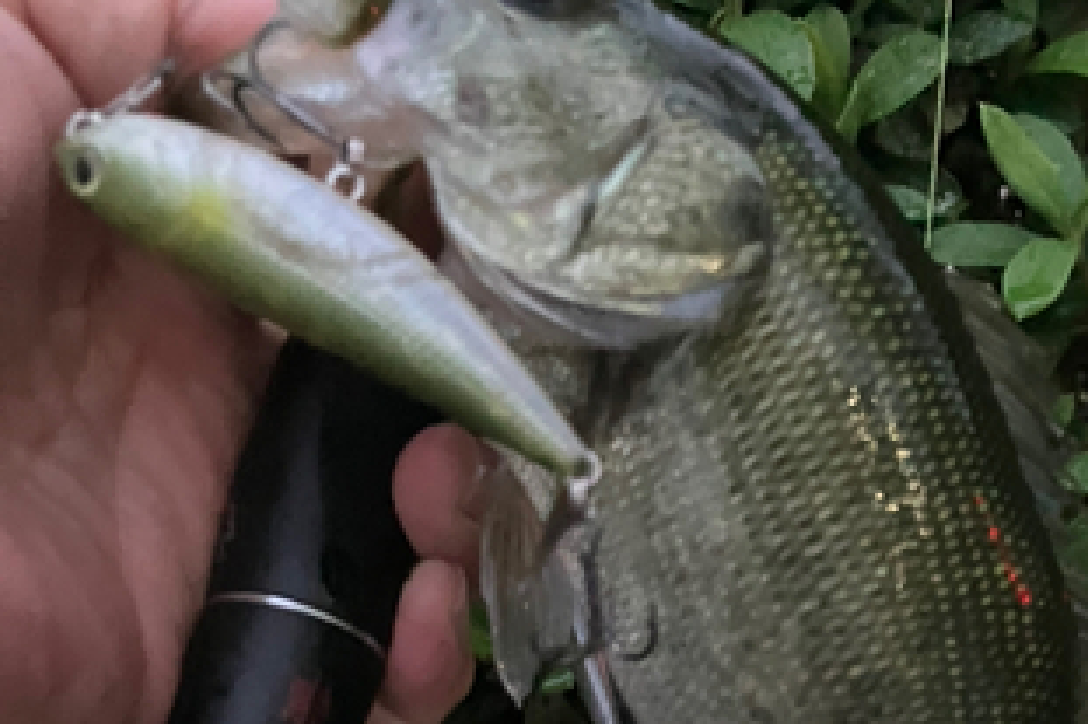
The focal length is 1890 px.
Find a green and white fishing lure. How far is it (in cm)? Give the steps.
Pixel: (316, 271)
Endpoints: (71, 124), (596, 466)
Span in pixels = sqrt((596 - 71)^2 + (466 - 124)^2) = 627 px
True span ≈ 9.0 cm
Distance from the camera = focal length * true span / span in pixels = 1890 * 9.0 / 627 = 27.1 cm
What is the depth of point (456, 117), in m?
0.293
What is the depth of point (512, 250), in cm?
29.4
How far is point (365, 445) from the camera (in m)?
0.323
